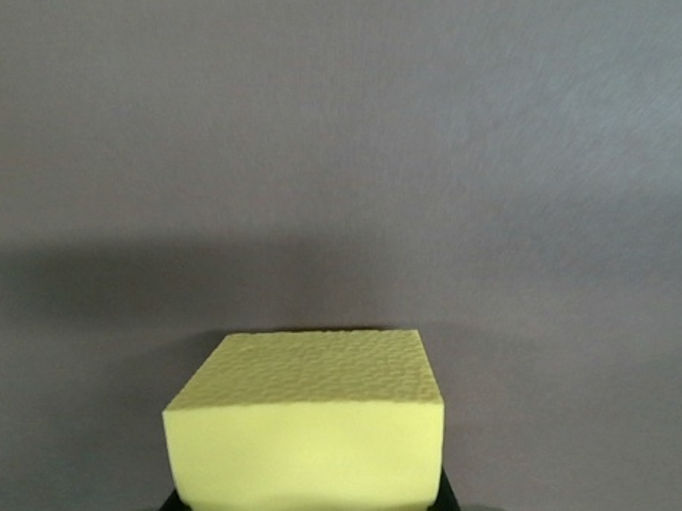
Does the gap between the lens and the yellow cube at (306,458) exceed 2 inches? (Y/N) Y.
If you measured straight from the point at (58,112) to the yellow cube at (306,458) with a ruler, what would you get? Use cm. 15.2 centimeters.
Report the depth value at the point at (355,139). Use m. 0.191 meters.
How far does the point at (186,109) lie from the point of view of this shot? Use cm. 19.3 centimeters.
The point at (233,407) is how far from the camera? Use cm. 11.5 centimeters.
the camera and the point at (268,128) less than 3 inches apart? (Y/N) N.
